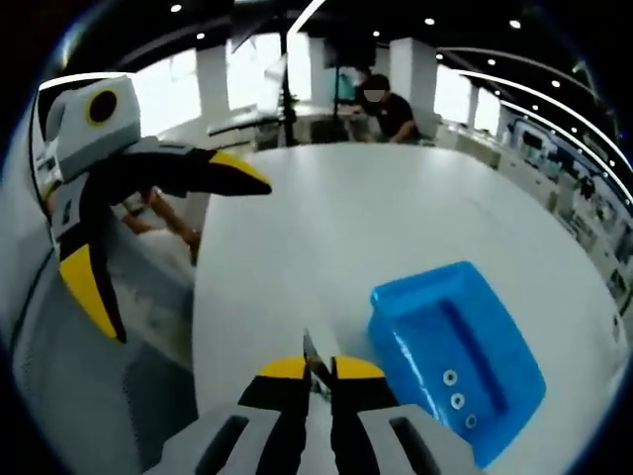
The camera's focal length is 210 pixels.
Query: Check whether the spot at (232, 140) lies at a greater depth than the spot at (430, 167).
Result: yes
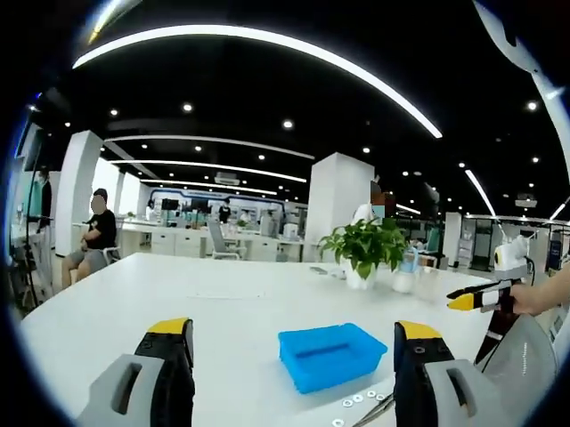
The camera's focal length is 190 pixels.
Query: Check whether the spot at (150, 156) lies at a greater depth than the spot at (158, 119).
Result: yes
